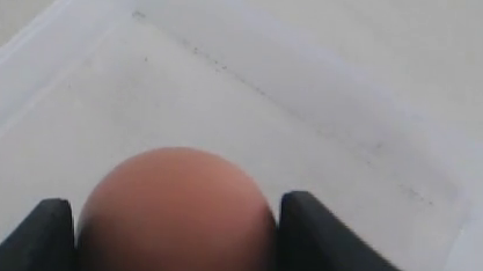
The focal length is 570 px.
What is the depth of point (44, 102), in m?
0.32
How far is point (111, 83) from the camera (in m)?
0.33
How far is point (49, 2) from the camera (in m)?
0.35
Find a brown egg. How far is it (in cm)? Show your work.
Location: (175, 243)
Edge pixels: (78, 249), (273, 249)
Apparent size = 273 - 78 = 195 px
True size ~ 3.8 cm
Depth = focal length * true size / apparent size = 570 * 3.8 / 195 = 11.1 cm
